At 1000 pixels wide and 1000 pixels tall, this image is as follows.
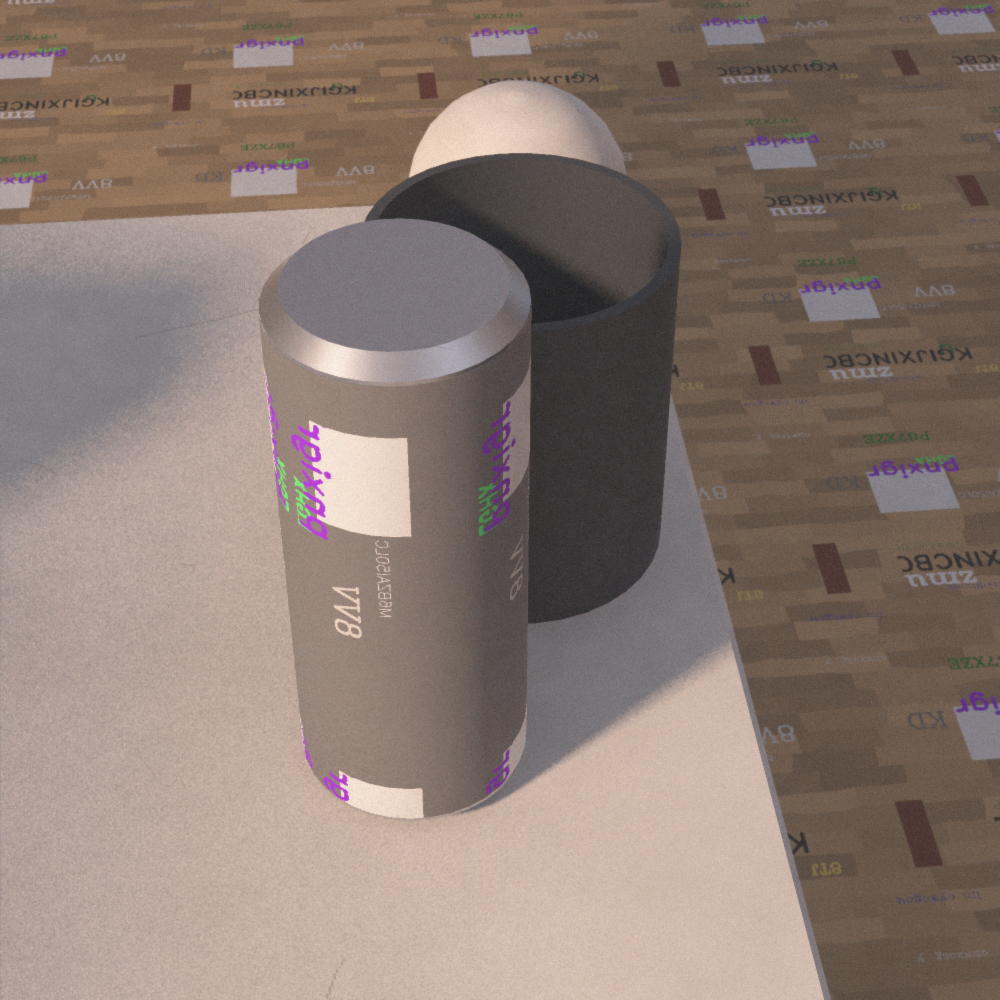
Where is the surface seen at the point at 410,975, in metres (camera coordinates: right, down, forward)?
(-0.019, 0.102, 0.410)

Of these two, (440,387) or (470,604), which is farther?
(470,604)

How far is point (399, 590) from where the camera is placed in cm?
38.8

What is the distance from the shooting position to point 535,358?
434 mm

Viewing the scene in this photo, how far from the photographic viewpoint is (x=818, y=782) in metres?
1.434

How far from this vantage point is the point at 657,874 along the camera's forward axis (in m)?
0.430

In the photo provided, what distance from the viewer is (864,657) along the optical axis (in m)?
1.532

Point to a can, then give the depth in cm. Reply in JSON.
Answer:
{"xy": [404, 509], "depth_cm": 37.4}

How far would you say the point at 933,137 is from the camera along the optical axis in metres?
2.139

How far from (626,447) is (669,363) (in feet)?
0.078

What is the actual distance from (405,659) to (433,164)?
8.12 inches

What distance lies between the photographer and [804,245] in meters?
1.976

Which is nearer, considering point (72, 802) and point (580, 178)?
point (72, 802)

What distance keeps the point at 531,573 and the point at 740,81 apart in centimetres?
184.8

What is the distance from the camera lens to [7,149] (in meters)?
2.122

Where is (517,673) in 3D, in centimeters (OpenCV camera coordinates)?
(0.4, 3.9, 42.7)

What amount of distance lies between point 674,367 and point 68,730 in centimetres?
139.6

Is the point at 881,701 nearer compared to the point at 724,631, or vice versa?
the point at 724,631
